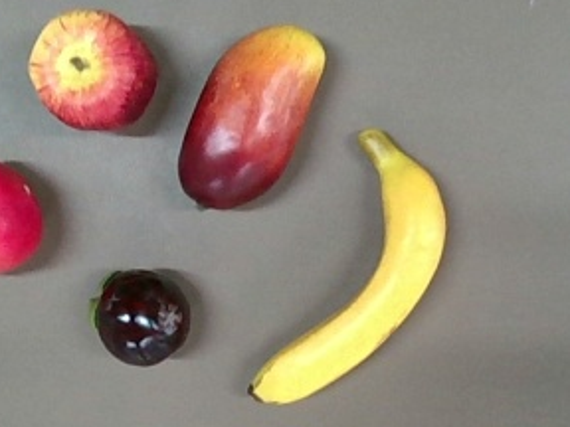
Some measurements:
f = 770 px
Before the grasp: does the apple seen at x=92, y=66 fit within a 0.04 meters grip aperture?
Nope
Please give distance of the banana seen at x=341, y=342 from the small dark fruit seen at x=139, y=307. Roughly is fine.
0.13 meters
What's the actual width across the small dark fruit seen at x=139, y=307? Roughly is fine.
0.06 meters
